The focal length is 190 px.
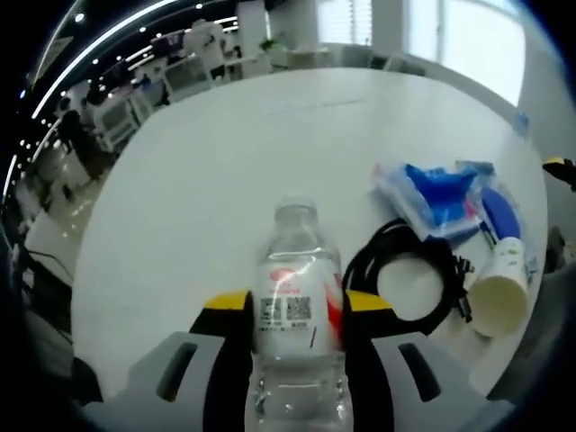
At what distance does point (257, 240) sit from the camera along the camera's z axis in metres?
0.18

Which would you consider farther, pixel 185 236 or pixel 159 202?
pixel 159 202

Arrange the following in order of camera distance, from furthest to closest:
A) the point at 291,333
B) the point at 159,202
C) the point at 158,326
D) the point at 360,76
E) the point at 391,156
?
1. the point at 360,76
2. the point at 391,156
3. the point at 159,202
4. the point at 158,326
5. the point at 291,333

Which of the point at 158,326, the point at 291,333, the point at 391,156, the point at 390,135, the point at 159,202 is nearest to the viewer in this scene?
the point at 291,333

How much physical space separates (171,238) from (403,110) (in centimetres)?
55.8

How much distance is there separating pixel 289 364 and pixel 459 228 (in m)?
0.19

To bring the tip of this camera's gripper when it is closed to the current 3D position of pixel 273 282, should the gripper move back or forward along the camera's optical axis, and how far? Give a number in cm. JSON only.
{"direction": "back", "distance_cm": 3.2}

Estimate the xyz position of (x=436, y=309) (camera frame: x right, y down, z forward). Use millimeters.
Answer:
(117, 81, 110)

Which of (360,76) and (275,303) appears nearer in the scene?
(275,303)

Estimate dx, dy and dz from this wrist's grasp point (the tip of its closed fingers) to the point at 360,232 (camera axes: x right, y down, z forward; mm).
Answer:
(65, -30, 51)

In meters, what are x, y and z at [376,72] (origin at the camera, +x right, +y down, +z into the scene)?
(0.477, -0.814, 0.826)

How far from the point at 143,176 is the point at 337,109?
17.06 inches

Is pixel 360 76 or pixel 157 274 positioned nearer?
pixel 157 274

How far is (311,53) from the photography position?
2238 millimetres

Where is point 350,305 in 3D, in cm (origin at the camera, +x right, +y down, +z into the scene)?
(2.7, 4.6, 8.3)

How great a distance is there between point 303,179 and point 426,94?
80.8 centimetres

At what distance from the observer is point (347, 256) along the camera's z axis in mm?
161

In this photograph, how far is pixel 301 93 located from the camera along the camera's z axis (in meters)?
0.48

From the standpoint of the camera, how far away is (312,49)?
226.7 cm

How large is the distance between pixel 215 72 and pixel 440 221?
2413 mm

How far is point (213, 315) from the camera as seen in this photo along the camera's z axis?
0.07 metres

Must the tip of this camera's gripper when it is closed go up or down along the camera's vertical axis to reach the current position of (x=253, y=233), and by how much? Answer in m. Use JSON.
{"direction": "up", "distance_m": 0.029}

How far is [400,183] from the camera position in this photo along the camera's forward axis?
14.4cm

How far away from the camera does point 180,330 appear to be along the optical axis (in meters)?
0.12

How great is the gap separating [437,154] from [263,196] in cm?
30.2

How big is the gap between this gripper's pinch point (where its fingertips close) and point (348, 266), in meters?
0.05

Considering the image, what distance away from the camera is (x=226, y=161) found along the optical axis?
27.0 centimetres
